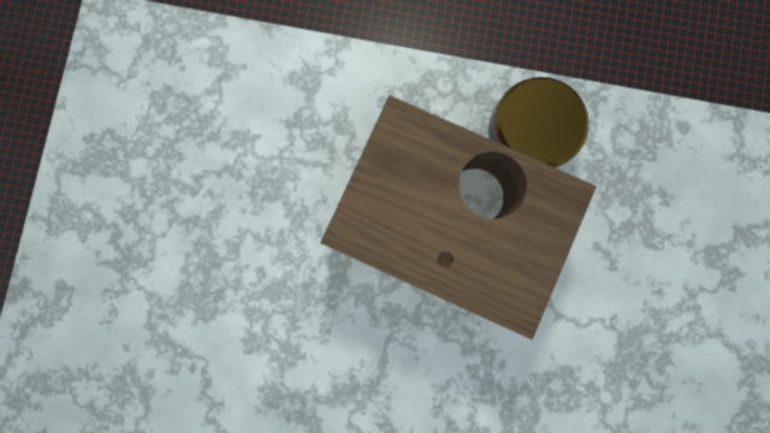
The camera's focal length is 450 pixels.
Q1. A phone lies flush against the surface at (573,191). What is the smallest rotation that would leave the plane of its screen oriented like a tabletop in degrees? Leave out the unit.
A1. 0

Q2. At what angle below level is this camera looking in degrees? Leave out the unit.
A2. 85

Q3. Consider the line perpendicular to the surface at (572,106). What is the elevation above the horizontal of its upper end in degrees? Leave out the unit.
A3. 90

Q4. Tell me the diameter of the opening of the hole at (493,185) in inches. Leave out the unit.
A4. 2.1

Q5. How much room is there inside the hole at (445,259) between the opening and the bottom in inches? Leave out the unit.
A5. 0.3

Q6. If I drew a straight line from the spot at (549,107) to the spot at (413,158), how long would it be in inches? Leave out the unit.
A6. 5.6

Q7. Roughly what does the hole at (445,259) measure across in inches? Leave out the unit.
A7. 0.5

